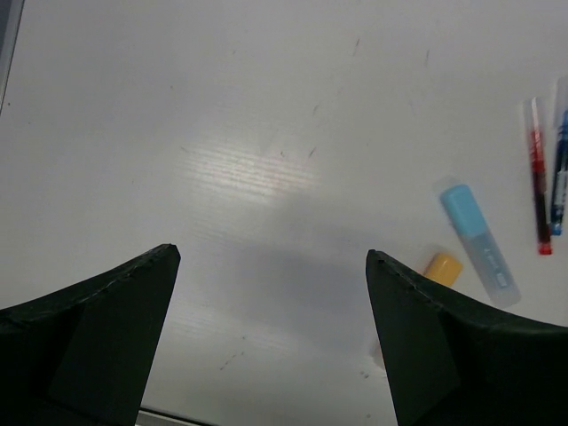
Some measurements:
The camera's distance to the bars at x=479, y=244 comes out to 30.2 centimetres.
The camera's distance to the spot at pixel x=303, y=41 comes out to 31.3 centimetres.
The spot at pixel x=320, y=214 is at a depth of 31.9 centimetres.
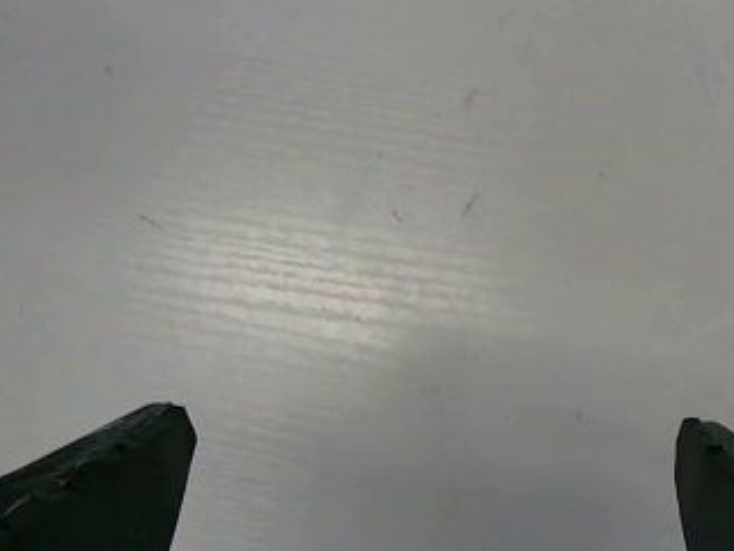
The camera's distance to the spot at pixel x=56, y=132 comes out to 34.4 centimetres.
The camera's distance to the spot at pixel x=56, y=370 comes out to 33.6 centimetres.
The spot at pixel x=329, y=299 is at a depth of 33.2 centimetres.
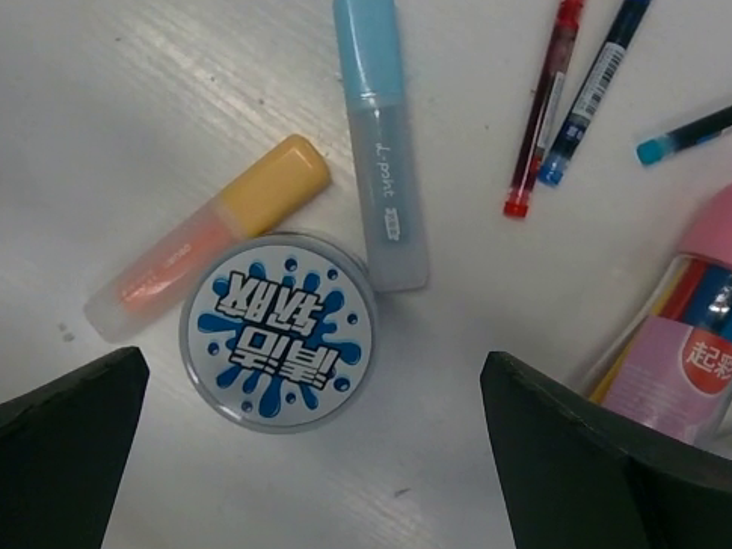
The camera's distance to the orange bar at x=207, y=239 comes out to 23.5 centimetres.
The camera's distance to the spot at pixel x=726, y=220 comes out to 22.3 centimetres.
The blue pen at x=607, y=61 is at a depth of 23.8 centimetres.
